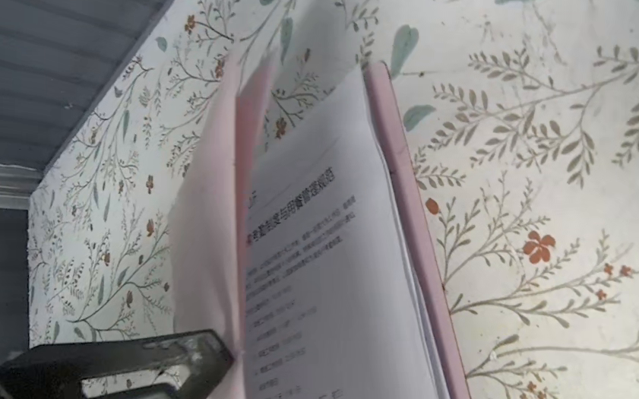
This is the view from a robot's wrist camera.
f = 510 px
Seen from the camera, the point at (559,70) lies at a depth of 20.5 centimeters.
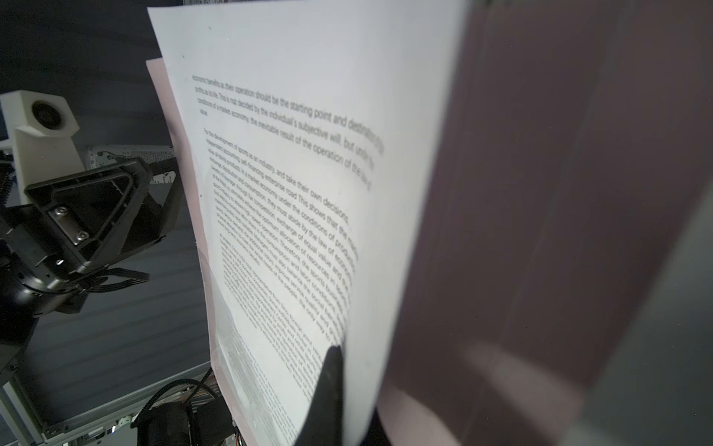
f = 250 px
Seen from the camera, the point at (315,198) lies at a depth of 9.6 centimeters.
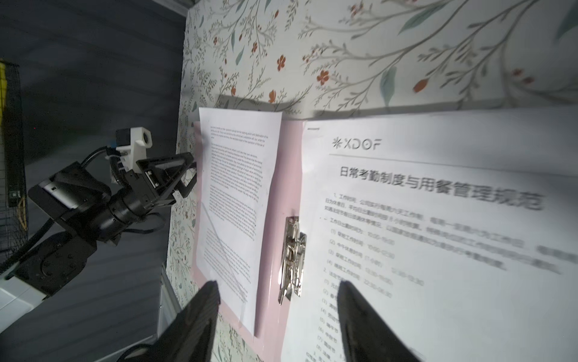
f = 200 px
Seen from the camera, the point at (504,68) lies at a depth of 11.9 centimeters.
